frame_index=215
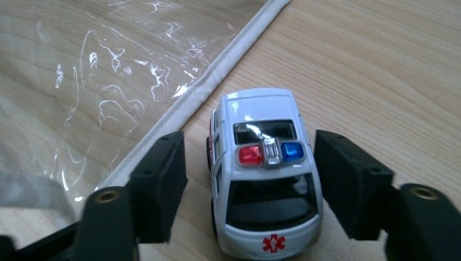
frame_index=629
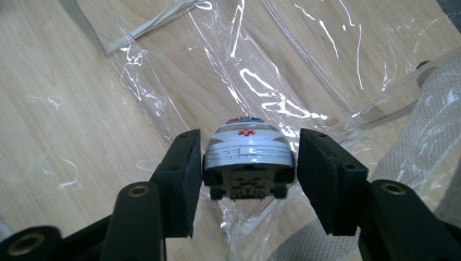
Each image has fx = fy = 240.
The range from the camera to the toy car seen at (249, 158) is 9 centimeters.
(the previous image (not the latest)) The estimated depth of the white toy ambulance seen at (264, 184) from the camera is 8 centimeters.
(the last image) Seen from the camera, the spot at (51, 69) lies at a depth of 25 centimeters.
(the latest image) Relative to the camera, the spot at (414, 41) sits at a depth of 31 centimeters.
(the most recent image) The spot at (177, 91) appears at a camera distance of 26 centimeters.
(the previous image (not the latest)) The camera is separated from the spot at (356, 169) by 7 centimeters.
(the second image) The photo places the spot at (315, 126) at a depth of 27 centimeters.
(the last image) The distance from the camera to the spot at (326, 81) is 28 centimeters.
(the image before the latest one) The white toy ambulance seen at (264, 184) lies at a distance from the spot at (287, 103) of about 3 centimeters.
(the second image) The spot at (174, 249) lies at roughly 23 centimeters from the camera.
